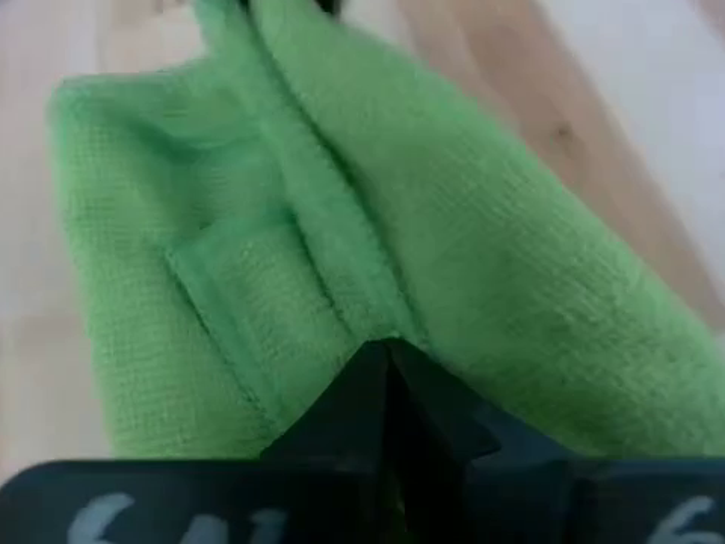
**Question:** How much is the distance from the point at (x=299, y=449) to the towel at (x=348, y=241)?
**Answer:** 6.1 centimetres.

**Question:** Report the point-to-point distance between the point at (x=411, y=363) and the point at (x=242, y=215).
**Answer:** 5.8 centimetres.

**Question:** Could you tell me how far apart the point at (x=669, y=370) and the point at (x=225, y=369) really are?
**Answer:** 9.1 centimetres.

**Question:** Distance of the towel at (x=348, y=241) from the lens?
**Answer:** 11.3 centimetres.

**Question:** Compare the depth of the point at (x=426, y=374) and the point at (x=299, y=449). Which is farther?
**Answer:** The point at (x=426, y=374).

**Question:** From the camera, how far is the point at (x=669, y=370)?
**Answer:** 9.8 centimetres.

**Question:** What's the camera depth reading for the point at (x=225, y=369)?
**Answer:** 10.6 centimetres.

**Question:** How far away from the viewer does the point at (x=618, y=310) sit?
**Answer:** 9.9 centimetres.

